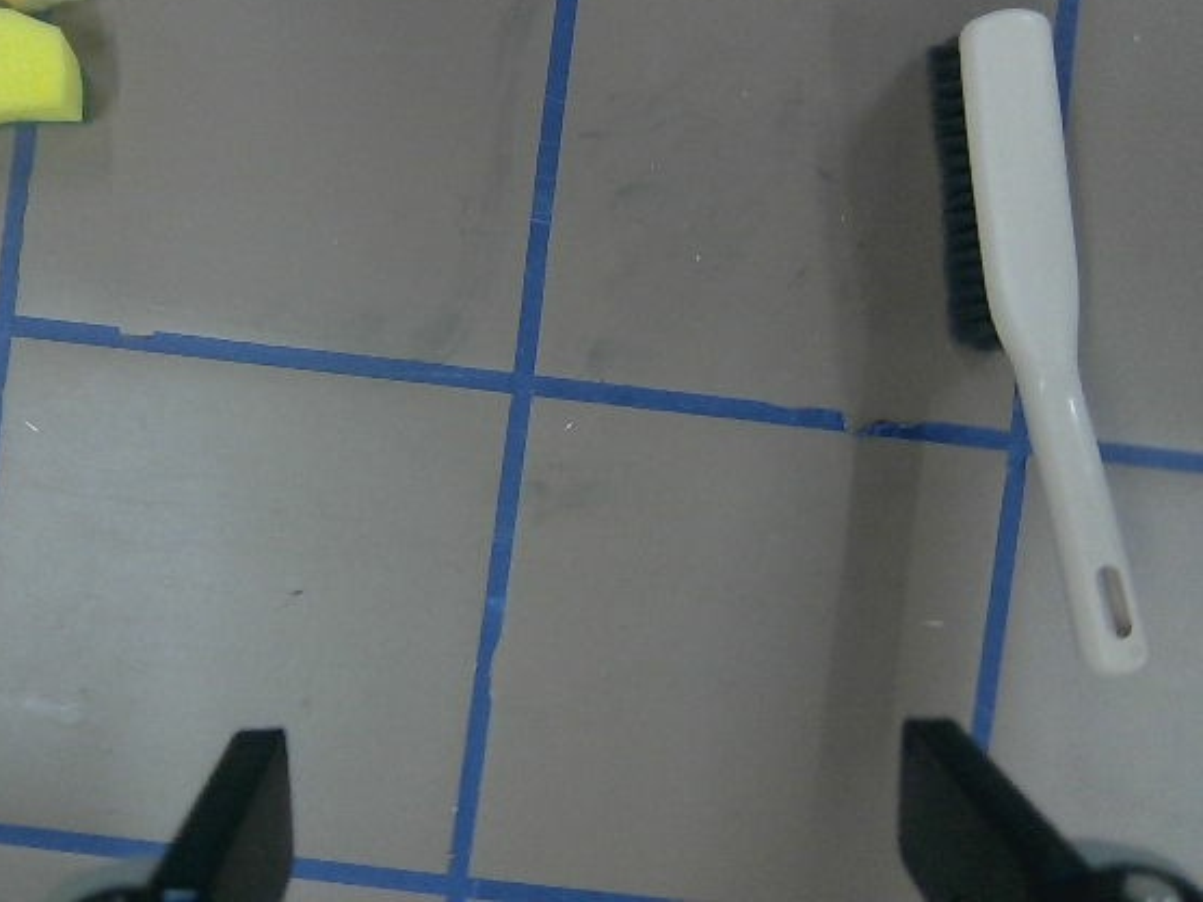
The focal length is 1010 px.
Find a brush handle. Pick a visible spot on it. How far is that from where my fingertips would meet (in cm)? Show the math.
Where the fingertips would meet: pixel (589, 748), depth ≈ 16.0 cm
Brush handle: pixel (1095, 565), depth ≈ 41.4 cm
Forward = object depth - fingertip depth = 41.4 - 16.0 = 25.4 cm
Right of the fingertips ≈ 22.8 cm
Down from the fingertips ≈ 1.6 cm
Distance = √(forward² + right² + down²) = √(25.4² + 22.8² + 1.6²) = 34.2 cm
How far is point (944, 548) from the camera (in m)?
0.47
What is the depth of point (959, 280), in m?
0.47
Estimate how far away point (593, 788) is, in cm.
47.4
